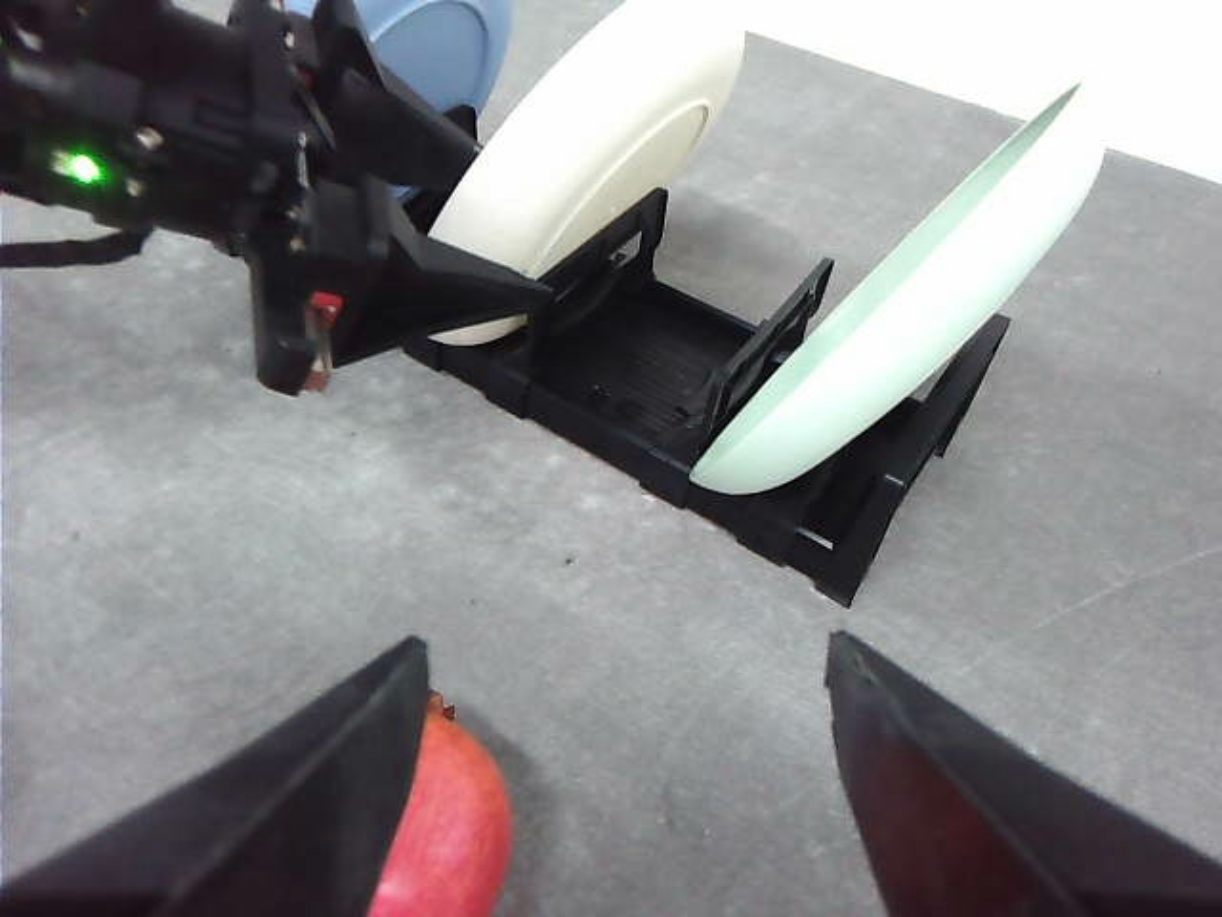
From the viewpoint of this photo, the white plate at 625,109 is 30.6cm away.
